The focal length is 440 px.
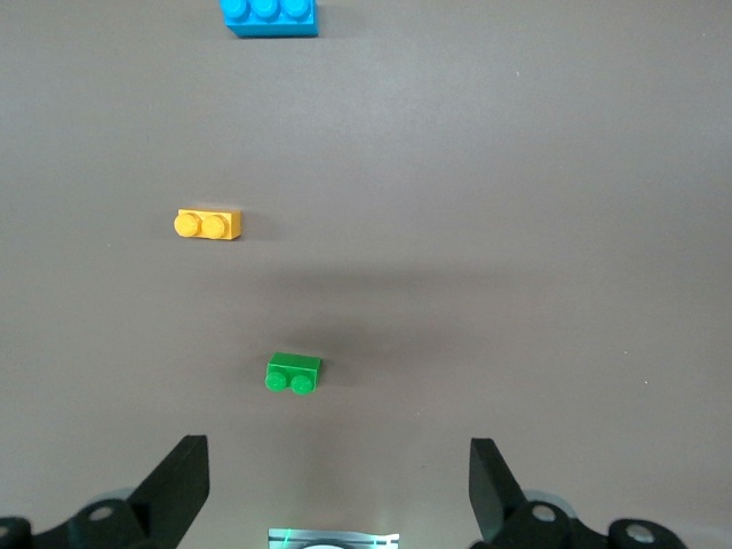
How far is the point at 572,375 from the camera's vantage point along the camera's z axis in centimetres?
58.5

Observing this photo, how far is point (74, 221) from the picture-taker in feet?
1.786

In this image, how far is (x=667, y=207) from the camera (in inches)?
20.89

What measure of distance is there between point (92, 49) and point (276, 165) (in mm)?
240

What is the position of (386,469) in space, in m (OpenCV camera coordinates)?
(0.023, 0.269, 0.624)

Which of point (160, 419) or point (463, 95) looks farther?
point (160, 419)

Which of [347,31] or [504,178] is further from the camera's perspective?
[504,178]

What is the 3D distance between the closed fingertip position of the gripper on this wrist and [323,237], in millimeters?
401

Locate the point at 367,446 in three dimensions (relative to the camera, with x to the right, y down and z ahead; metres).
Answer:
(-0.003, 0.233, 0.616)

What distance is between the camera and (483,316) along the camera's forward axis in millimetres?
567

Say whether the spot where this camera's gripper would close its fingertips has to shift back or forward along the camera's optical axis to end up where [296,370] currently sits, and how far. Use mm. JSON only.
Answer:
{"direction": "forward", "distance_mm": 380}

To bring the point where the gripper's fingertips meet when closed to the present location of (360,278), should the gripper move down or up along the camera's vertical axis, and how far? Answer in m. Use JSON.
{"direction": "up", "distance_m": 0.063}

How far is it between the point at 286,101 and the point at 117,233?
26.7cm

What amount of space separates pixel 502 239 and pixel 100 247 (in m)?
0.502

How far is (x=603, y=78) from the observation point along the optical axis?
1.631 ft

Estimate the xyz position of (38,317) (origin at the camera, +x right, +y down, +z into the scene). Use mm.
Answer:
(-434, 50, 575)

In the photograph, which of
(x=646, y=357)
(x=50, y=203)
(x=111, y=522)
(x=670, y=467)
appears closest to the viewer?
(x=111, y=522)

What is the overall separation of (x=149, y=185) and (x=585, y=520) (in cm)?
75.1

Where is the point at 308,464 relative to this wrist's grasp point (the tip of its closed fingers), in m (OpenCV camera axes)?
(-0.076, 0.200, 0.460)

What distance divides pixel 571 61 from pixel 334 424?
535 millimetres

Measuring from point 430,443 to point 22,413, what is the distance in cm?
56.8

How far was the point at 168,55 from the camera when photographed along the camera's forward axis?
0.498 m

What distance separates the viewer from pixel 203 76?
1.649 feet

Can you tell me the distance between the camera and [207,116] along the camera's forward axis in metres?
0.513

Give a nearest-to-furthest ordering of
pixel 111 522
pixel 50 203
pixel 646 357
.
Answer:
1. pixel 111 522
2. pixel 50 203
3. pixel 646 357

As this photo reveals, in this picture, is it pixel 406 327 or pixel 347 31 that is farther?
pixel 406 327

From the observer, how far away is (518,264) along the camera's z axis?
55.0 cm
